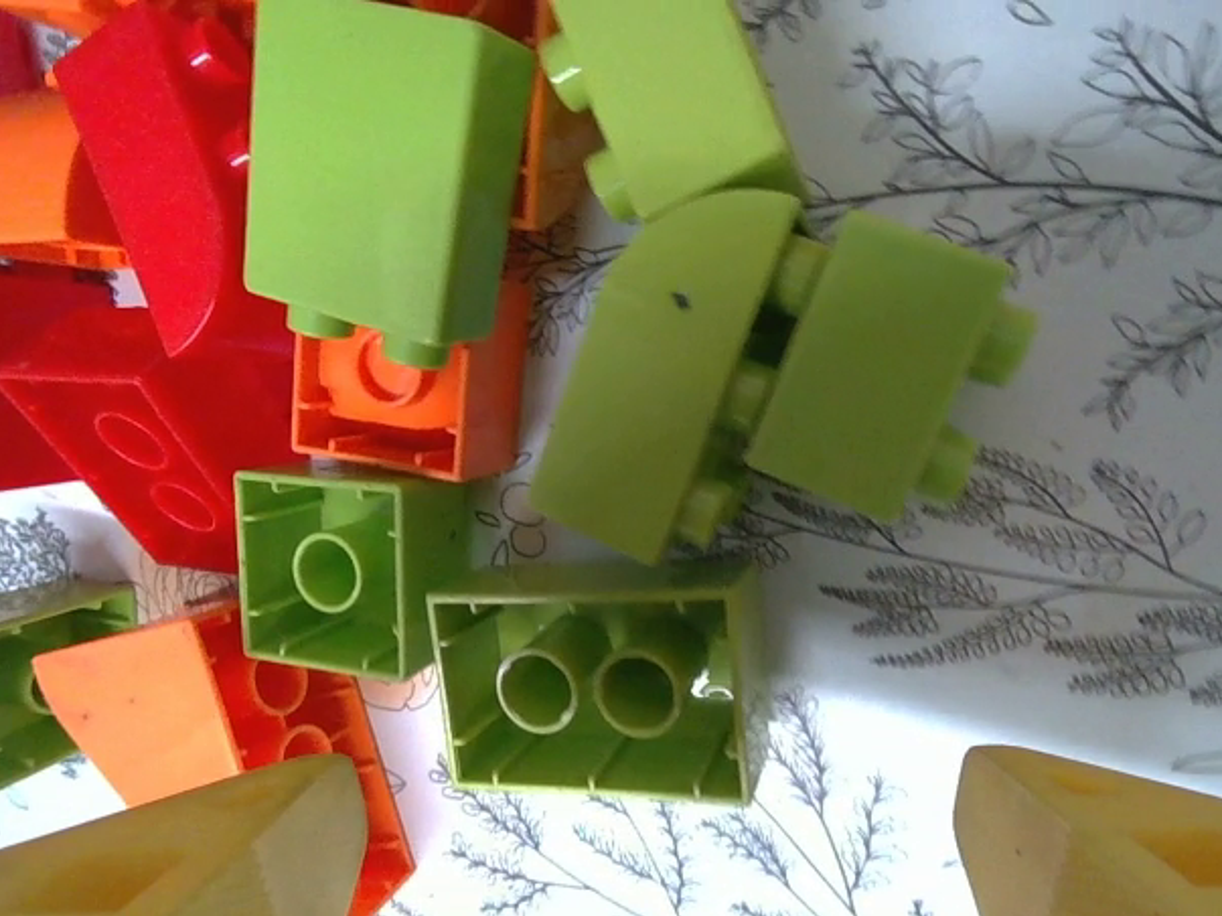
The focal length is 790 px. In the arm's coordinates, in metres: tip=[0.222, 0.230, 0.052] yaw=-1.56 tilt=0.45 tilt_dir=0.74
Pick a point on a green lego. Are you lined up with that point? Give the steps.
Green lego: at (390, 110)
Where the gripper would land: (721, 691)
Offset right in the picture ≈ -0.032 m
Offset up in the picture ≈ 0.081 m
Picture right, in the arm's axes = (cos(yaw), sin(yaw)) = (cos(-1.56), sin(-1.56)) = (0.011, -1.000)
Picture up, in the arm's axes = (-sin(yaw), cos(yaw)) = (1.000, 0.011)
Move = offset right * picture right + offset up * picture up = -0.032 * (0.011, -1.000) + 0.081 * (1.000, 0.011) = (0.081, 0.033) m
Goal = tip + move = (0.222, 0.230) + (0.081, 0.033) = (0.303, 0.263) m
Length of the move = sqrt(0.081^2 + 0.033^2) = 0.087 m
Lined up (within 0.02 m)? 0.087 >= 0.02, so no
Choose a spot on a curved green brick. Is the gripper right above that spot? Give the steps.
Curved green brick: at (669, 80)
Where the gripper would land: (721, 691)
Offset right in the picture ≈ 0.001 m
Offset up in the picture ≈ 0.083 m
Picture right, in the arm's axes = (cos(yaw), sin(yaw)) = (cos(-1.56), sin(-1.56)) = (0.011, -1.000)
Picture up, in the arm's axes = (-sin(yaw), cos(yaw)) = (1.000, 0.011)
Move = offset right * picture right + offset up * picture up = 0.001 * (0.011, -1.000) + 0.083 * (1.000, 0.011) = (0.083, 0.000) m
Goal = tip + move = (0.222, 0.230) + (0.083, 0.000) = (0.305, 0.230) m
Length of the move = sqrt(0.083^2 + 0.000^2) = 0.083 m
Lined up (within 0.02 m)? 0.083 >= 0.02, so no
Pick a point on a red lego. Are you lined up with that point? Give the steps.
Red lego: at (155, 82)
Where the gripper would land: (721, 691)
Offset right in the picture ≈ -0.076 m
Offset up in the picture ≈ 0.093 m
Picture right, in the arm's axes = (cos(yaw), sin(yaw)) = (cos(-1.56), sin(-1.56)) = (0.011, -1.000)
Picture up, in the arm's axes = (-sin(yaw), cos(yaw)) = (1.000, 0.011)
Move = offset right * picture right + offset up * picture up = -0.076 * (0.011, -1.000) + 0.093 * (1.000, 0.011) = (0.092, 0.077) m
Goal = tip + move = (0.222, 0.230) + (0.092, 0.077) = (0.314, 0.307) m
Length of the move = sqrt(0.092^2 + 0.077^2) = 0.120 m
Lined up (within 0.02 m)? 0.120 >= 0.02, so no
